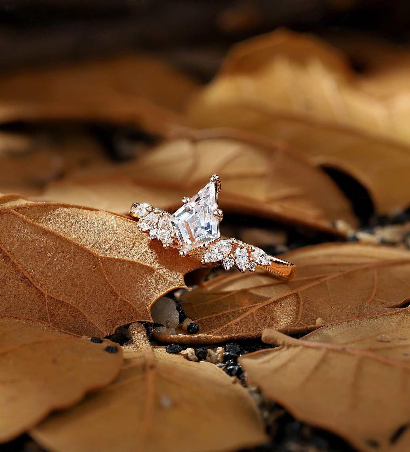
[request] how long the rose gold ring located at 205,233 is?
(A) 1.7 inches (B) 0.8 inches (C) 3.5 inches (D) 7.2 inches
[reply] (B)
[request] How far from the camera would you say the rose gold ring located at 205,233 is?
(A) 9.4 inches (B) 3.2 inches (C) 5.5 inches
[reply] (B)
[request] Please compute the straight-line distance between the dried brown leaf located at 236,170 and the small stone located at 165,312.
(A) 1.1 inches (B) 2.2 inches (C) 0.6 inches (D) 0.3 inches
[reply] (A)
